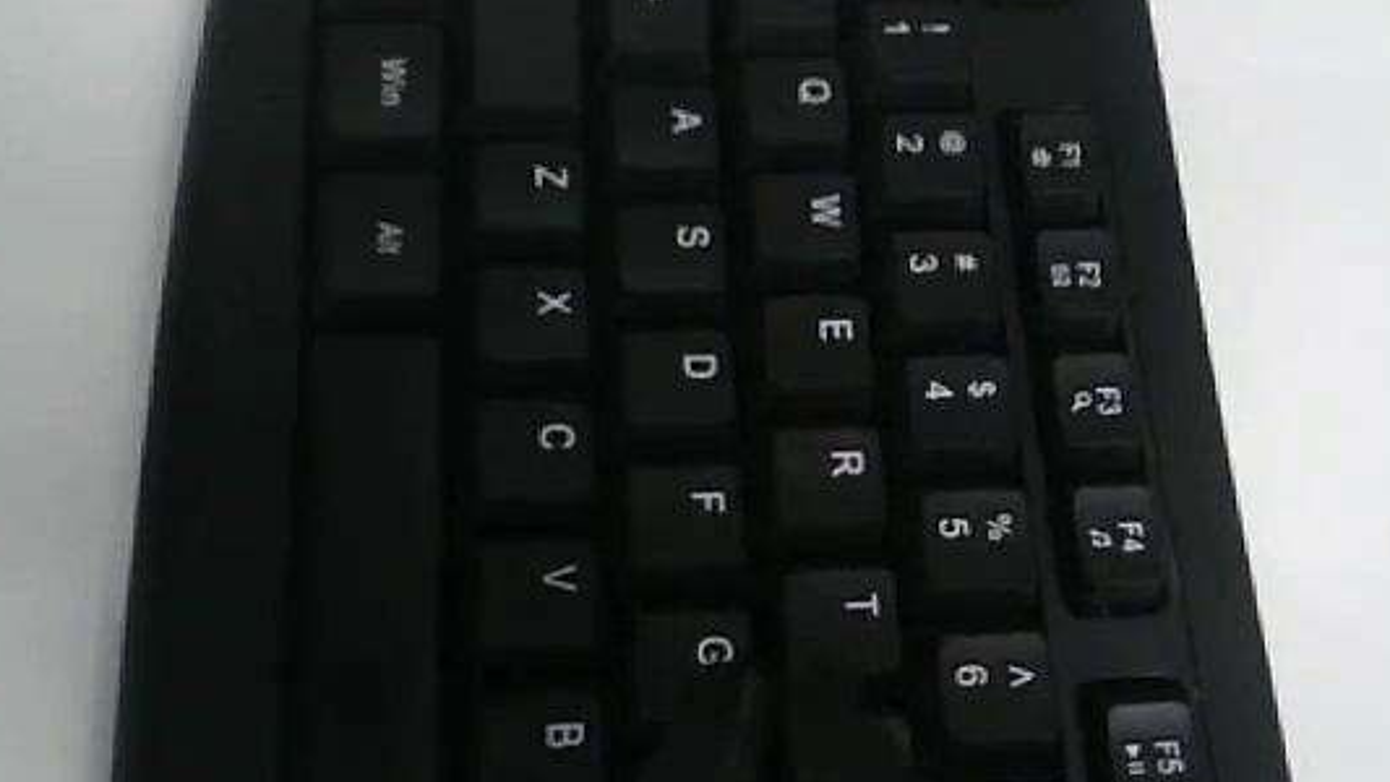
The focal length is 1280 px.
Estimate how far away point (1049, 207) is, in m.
0.184
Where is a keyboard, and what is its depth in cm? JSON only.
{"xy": [684, 288], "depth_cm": 17.4}
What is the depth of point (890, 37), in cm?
18.9
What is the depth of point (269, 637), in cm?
15.7
